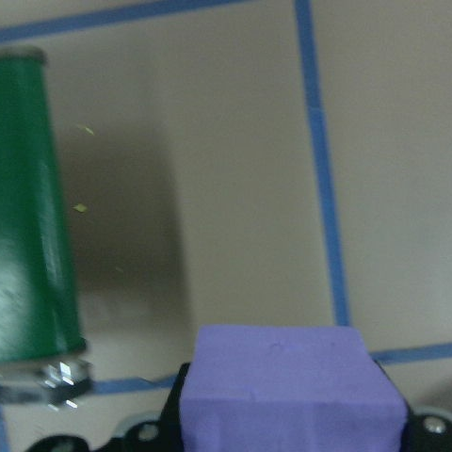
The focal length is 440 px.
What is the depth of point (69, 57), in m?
0.290
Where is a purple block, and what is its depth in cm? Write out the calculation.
Pixel: (347, 404)
Edge pixels: (183, 388), (395, 388)
Apparent size = 395 - 183 = 212 px
True size ~ 5.9 cm
Depth = focal length * true size / apparent size = 440 * 5.9 / 212 = 12.2 cm
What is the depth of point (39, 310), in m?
0.223
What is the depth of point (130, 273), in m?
0.301
